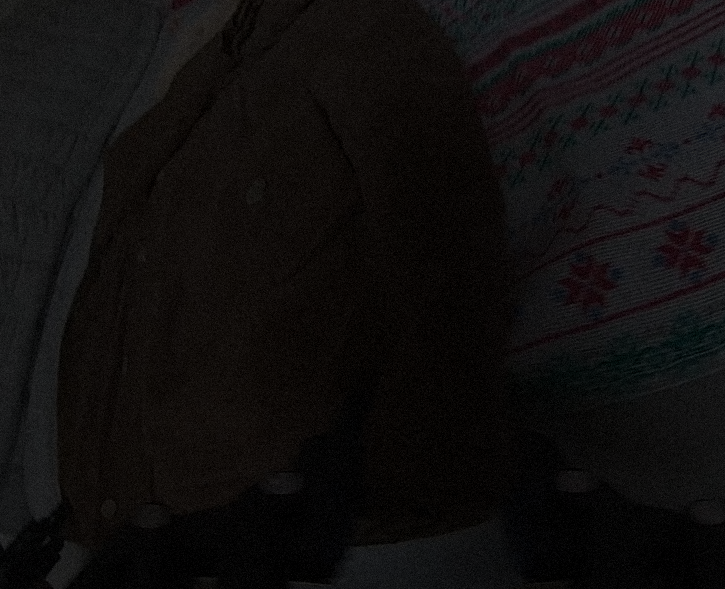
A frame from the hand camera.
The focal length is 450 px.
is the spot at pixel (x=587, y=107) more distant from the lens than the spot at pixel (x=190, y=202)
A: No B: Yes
A
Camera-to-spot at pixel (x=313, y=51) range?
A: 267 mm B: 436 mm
A
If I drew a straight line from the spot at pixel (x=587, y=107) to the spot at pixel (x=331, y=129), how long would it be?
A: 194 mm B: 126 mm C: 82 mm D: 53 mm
B
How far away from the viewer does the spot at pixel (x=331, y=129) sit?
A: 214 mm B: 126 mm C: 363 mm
A
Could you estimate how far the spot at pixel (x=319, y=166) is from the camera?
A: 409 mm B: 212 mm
B
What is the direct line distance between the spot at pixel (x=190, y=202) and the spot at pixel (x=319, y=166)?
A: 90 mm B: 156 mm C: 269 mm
B
